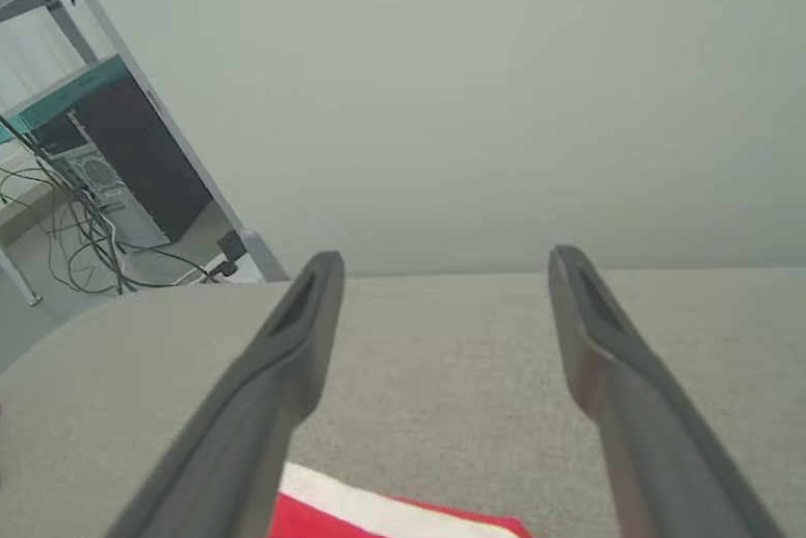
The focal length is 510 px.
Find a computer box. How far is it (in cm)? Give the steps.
Position in the image: (109, 143)
Edges: (78, 100), (173, 242)
Size in the image = sqrt((173 - 78)**2 + (242 - 100)**2) = 171 px
True size ~ 44.3 cm
Distance = focal length * true size / size in the image = 510 * 44.3 / 171 = 132.1 cm
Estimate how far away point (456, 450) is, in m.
0.256
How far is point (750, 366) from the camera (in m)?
0.249
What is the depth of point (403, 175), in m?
0.685
